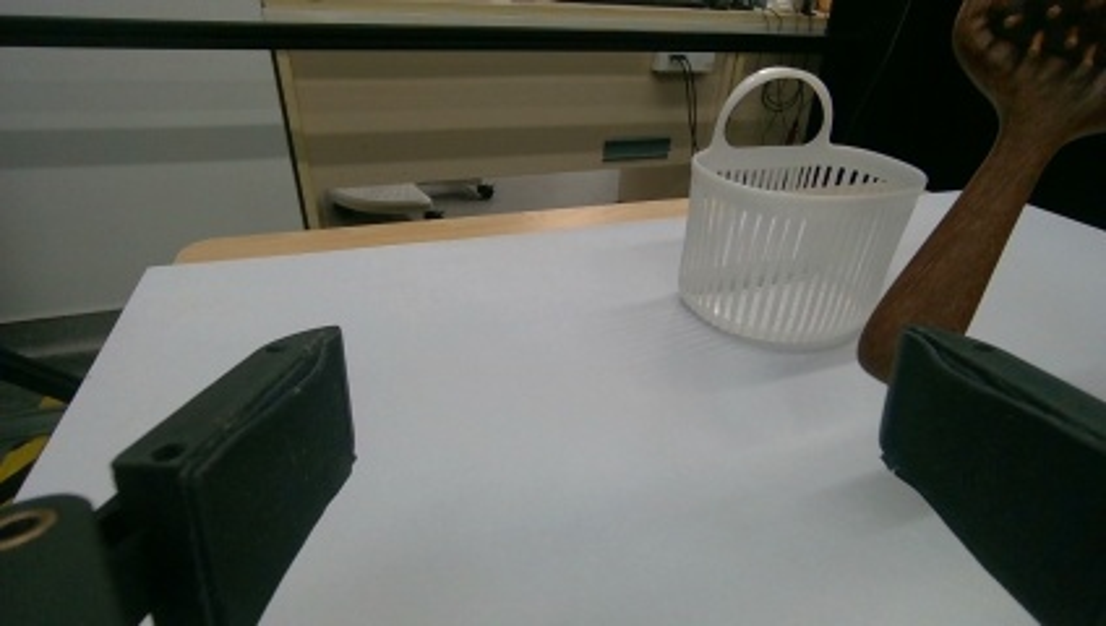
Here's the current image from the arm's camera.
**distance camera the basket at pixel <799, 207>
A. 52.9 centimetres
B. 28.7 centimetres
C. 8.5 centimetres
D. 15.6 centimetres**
B

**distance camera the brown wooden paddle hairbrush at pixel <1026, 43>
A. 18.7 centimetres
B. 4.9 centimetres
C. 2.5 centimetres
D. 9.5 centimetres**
A

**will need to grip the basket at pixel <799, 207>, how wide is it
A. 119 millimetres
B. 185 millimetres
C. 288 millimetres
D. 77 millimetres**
A

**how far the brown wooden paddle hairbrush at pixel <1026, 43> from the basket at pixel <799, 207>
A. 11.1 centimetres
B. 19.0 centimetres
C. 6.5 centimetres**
A

